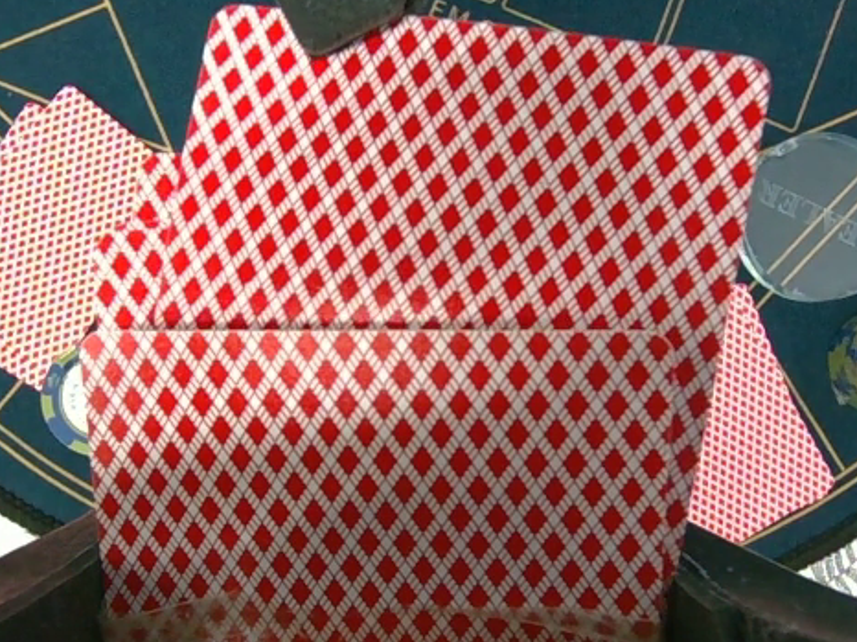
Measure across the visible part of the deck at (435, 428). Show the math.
Real size ≈ 6.7 cm
Edge pixels: (85, 384), (696, 462)
Size in the image = √((696 - 85)² + (462 - 384)²) = 616 px
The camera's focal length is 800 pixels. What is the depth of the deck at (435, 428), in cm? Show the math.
Depth = focal length × real size / size in the image = 800 × 6.7 / 616 = 8.7 cm
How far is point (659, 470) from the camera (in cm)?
8.5
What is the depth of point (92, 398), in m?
0.088
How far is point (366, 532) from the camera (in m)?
0.087
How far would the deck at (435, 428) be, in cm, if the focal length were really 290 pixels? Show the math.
Depth = focal length × real size / size in the image = 290 × 6.7 / 616 = 3.2 cm
